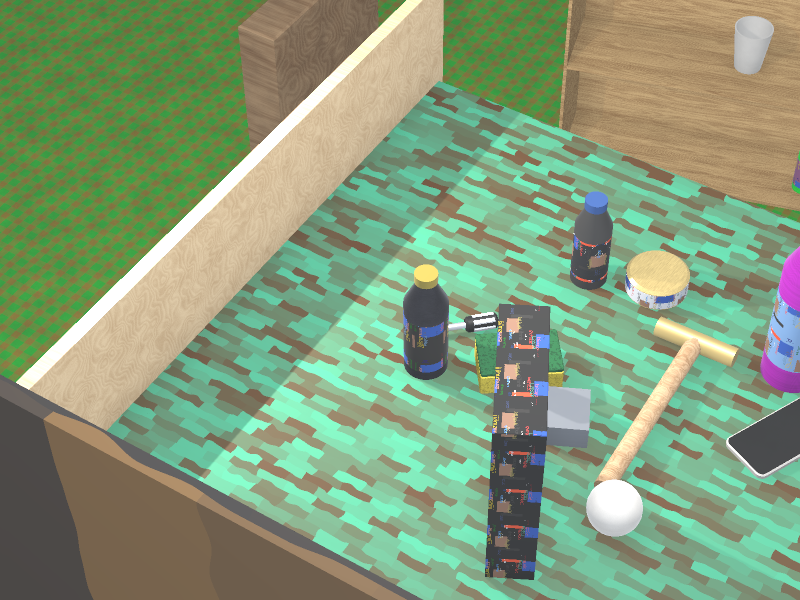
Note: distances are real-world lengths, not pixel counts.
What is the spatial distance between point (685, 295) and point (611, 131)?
1655 millimetres

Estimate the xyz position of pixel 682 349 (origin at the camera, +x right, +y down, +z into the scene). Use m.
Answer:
(0.366, 0.064, 2.113)

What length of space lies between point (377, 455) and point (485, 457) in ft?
0.44

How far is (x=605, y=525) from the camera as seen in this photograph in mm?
1907

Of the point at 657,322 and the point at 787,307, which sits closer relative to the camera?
the point at 787,307

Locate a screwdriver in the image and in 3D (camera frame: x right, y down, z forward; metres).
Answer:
(477, 322), at (0.102, 0.030, 2.152)

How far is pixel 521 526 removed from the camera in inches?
71.92

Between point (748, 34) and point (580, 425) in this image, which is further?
point (748, 34)

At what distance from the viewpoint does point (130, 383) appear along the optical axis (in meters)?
2.07

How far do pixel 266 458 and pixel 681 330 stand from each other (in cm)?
56.6

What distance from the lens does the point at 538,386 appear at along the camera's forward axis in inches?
68.90

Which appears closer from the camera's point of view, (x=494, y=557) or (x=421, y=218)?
(x=494, y=557)

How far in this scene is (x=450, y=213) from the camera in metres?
2.32

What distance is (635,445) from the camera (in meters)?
2.01

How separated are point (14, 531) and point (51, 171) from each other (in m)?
2.14

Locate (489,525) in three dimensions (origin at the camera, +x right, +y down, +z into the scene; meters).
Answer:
(0.100, 0.253, 1.830)

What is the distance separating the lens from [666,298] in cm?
217.1

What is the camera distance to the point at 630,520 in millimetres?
1904

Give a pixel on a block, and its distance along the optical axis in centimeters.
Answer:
(568, 416), 202.4 centimeters
